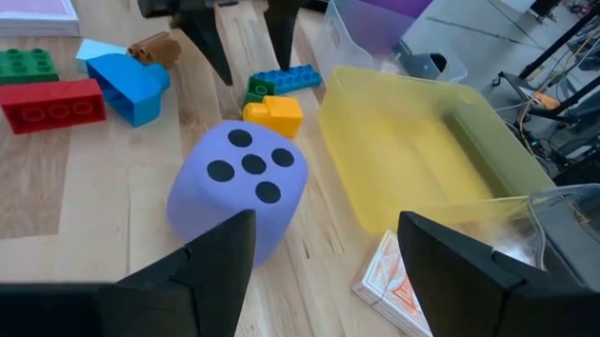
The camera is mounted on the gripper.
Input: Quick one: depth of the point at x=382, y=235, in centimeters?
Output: The camera is 29.6 cm from the point at x=382, y=235.
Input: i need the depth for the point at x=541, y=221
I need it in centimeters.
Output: 38.9 cm from the camera.
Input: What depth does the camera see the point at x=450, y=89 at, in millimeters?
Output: That's 438 mm.
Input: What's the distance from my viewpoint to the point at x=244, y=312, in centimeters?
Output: That's 22.4 cm.
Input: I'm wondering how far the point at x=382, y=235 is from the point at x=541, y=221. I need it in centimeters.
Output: Looks like 24.5 cm.
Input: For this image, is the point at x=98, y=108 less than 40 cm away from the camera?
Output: yes
